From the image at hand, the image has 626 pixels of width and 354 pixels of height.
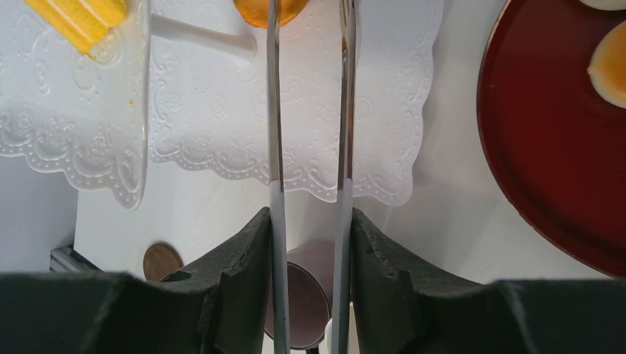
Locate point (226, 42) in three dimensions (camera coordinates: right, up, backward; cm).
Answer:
(-5.8, 8.8, -20.8)

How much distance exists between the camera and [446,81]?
0.981 feet

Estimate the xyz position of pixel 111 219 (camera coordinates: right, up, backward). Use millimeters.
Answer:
(-355, -74, -550)

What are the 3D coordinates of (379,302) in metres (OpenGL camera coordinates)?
(0.016, -0.030, -0.077)

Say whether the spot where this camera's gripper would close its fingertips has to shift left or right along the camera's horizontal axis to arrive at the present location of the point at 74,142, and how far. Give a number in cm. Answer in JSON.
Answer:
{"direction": "left", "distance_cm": 9.9}

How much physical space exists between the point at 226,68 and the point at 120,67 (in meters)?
0.134

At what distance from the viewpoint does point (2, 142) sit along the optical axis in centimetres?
15.4

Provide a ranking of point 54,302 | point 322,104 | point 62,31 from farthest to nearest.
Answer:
point 322,104 → point 62,31 → point 54,302

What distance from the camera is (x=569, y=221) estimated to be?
0.880 ft

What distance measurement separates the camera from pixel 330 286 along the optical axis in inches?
11.50

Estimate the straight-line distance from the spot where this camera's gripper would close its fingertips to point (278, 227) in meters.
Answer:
0.023

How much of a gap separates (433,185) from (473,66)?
0.381 feet

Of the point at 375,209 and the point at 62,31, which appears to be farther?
the point at 375,209

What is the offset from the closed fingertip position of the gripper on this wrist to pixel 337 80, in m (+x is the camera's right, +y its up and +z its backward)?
(0.015, 0.078, -0.050)

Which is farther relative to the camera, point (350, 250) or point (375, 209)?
point (375, 209)

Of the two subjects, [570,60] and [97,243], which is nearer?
[570,60]

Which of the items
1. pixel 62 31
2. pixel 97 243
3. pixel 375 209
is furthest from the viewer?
pixel 97 243

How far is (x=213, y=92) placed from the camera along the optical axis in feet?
0.830

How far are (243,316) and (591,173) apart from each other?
1.008ft

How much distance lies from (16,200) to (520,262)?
30.61 inches

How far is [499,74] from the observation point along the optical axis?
277 millimetres

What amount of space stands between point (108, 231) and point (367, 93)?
20.23 inches

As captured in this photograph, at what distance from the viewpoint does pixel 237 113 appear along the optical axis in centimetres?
24.6

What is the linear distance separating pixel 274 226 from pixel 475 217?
24.4cm

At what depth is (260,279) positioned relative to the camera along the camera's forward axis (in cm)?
9.9

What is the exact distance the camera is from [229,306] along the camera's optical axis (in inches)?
2.46

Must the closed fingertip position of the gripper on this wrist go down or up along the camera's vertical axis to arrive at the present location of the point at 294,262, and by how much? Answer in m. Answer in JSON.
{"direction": "down", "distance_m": 0.063}
